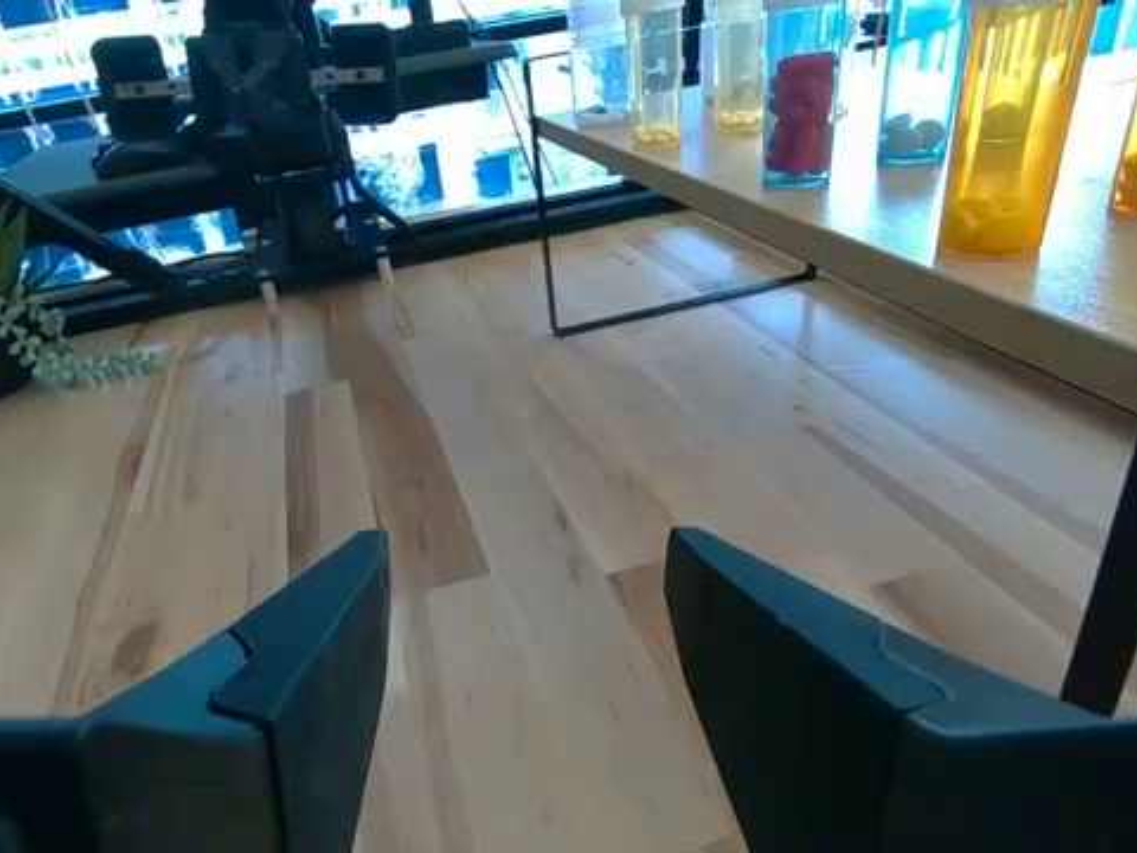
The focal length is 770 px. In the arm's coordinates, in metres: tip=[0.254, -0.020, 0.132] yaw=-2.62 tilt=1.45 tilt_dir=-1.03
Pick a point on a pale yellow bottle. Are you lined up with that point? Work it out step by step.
Pale yellow bottle: pixel (1029, 39)
Where the gripper would land if lowered vertically: below the image
Offset right in the image: about 0.116 m
Offset up in the image: about 0.093 m
Image right, in the arm's axes = (cos(yaw), sin(yaw)) = (cos(-2.62), sin(-2.62)) = (-0.867, -0.498)
Image up, in the arm's axes = (-sin(yaw), cos(yaw)) = (0.498, -0.867)
Move = offset right * image right + offset up * image up = 0.116 * (-0.867, -0.498) + 0.093 * (0.498, -0.867) = (-0.054, -0.138) m
Goal = tip + move = (0.254, -0.020) + (-0.054, -0.138) = (0.200, -0.158) m
Length of the move = sqrt((-0.054)^2 + (-0.138)^2) = 0.148 m
Lined up (within 0.02 m)? 0.148 >= 0.02, so no
